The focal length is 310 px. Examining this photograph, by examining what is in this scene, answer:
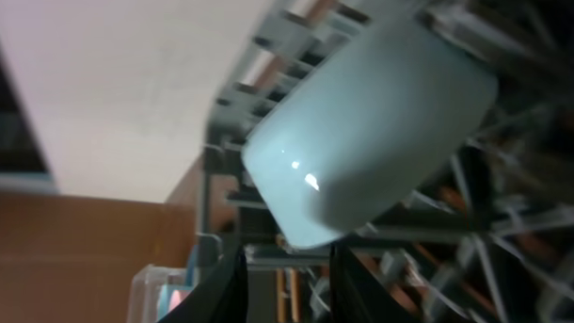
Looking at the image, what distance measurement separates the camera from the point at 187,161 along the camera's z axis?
32.59 inches

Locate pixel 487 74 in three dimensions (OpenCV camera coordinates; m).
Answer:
(0.081, -0.035, 0.122)

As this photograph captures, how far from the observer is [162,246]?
3.562 feet

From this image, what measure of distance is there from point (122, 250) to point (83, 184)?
287mm

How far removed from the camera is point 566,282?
114 millimetres

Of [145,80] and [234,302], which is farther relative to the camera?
[145,80]

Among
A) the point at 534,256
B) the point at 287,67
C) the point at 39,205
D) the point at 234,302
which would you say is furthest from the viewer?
the point at 39,205

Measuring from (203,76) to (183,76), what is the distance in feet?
0.107

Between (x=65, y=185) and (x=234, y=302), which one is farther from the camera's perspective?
(x=65, y=185)

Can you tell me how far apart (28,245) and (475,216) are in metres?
1.278

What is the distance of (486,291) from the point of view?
0.464ft

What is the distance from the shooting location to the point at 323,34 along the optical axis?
0.234 metres

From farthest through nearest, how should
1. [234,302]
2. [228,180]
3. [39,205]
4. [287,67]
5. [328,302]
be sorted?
[39,205], [228,180], [287,67], [328,302], [234,302]

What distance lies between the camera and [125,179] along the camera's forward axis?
94.3 cm

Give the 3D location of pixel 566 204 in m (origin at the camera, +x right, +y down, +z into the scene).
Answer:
(0.106, 0.016, 0.117)

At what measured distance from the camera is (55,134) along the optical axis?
67.3 cm

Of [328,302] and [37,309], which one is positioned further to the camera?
[37,309]

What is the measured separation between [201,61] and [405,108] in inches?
16.15

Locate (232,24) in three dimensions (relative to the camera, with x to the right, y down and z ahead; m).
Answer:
(-0.073, -0.184, 0.404)

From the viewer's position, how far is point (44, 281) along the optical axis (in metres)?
0.967

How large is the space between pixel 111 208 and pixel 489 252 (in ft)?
4.110

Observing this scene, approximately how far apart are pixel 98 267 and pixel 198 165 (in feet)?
2.051

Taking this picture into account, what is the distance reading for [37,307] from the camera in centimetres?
93.7
